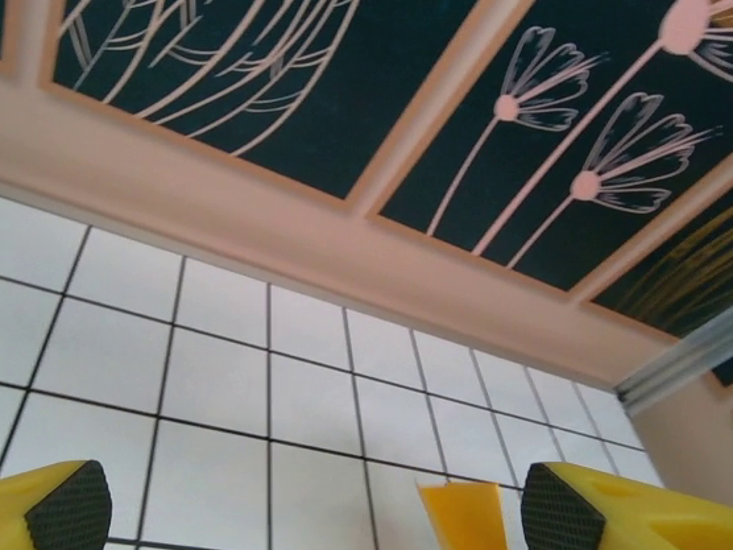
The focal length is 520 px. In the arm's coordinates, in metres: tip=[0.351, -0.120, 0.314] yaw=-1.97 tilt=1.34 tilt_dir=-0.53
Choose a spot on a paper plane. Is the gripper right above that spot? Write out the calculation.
Paper plane: at (469, 541)
Where the gripper would land: below the picture
Gap right in the picture: about 0.222 m
Gap up in the picture: about 0.102 m
Picture right, in the arm's axes = (cos(yaw), sin(yaw)) = (cos(-1.97), sin(-1.97)) = (-0.389, -0.921)
Picture up, in the arm's axes = (-sin(yaw), cos(yaw)) = (0.921, -0.389)
Move = gap right * picture right + gap up * picture up = 0.222 * (-0.389, -0.921) + 0.102 * (0.921, -0.389) = (0.008, -0.244) m
Target = tip + move = (0.351, -0.120) + (0.008, -0.244) = (0.359, -0.364) m
Length of the move = sqrt(0.008^2 + (-0.244)^2) = 0.244 m
Lined up (within 0.02 m)? 0.244 >= 0.02, so no
